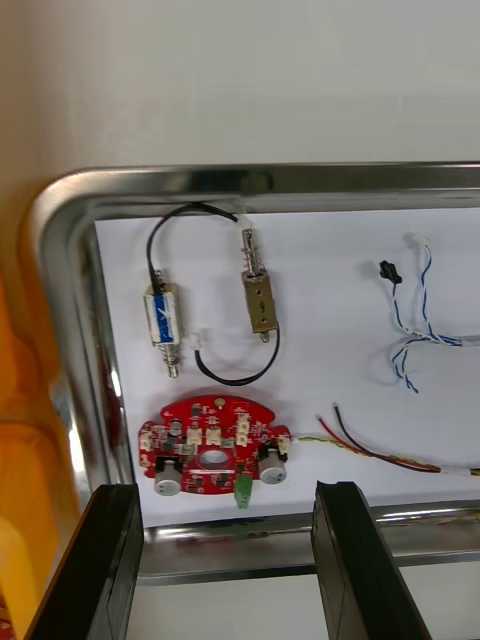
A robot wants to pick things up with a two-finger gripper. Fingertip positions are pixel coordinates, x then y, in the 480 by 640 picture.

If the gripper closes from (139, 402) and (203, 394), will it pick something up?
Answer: No

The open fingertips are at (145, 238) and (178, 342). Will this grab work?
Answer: No

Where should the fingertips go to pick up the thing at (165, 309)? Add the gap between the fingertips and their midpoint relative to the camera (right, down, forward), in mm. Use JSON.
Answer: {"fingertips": [[128, 322], [199, 318]], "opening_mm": 37, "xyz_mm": [-35, 6, 211]}

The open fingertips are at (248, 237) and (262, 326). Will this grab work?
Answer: No

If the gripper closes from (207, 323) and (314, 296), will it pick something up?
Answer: Yes

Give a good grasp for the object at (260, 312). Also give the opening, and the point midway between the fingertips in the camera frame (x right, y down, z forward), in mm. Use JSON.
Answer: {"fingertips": [[224, 297], [291, 284]], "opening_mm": 37, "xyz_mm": [15, -10, 210]}

